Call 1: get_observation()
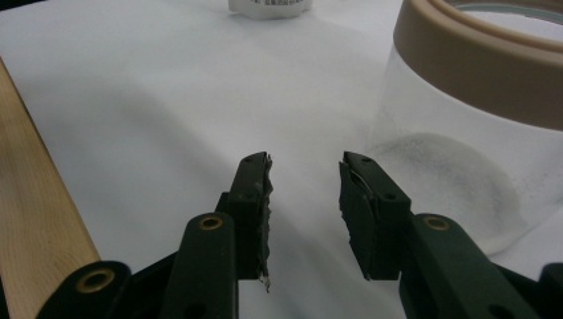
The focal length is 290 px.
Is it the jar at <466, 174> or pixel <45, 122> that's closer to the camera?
The jar at <466, 174>
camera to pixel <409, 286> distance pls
2.6 inches
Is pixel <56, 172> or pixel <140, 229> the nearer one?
Pixel <140, 229>
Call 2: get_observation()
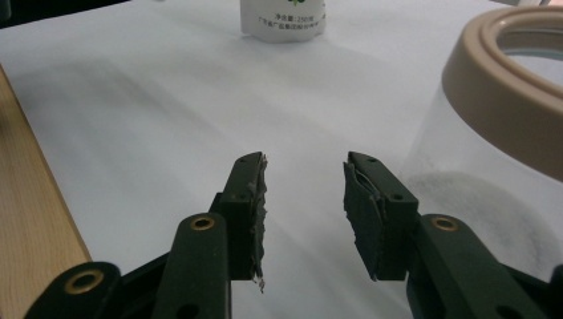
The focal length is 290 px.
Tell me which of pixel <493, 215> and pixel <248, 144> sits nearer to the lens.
Pixel <493, 215>
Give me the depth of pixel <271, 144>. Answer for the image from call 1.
7.0 inches
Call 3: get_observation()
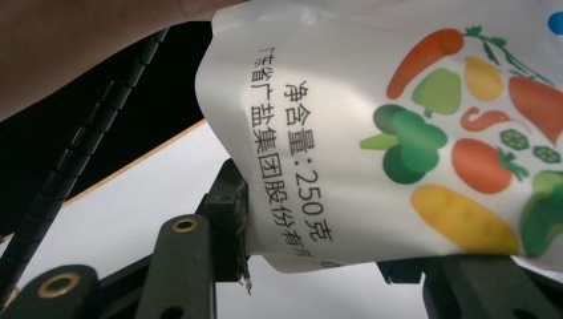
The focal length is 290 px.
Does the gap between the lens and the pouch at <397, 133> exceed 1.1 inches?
Yes
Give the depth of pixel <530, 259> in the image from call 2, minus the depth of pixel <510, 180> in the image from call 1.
2.0 inches
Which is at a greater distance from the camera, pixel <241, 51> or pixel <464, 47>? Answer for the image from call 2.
Pixel <241, 51>
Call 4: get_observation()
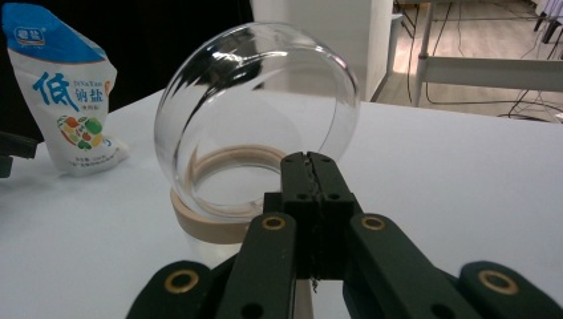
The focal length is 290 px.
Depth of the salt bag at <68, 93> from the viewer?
12.5 inches
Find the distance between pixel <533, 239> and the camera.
9.1 inches
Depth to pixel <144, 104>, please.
22.2 inches
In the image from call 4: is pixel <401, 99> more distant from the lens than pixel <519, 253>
Yes
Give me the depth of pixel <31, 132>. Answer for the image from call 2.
7.9 inches
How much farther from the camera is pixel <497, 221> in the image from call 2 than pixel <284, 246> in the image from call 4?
3.3 inches
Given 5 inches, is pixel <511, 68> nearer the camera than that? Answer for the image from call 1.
Yes
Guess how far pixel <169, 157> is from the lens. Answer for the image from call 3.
15.3 inches
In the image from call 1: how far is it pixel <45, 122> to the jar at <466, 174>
9.6 inches
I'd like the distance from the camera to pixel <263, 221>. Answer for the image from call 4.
2.9 inches
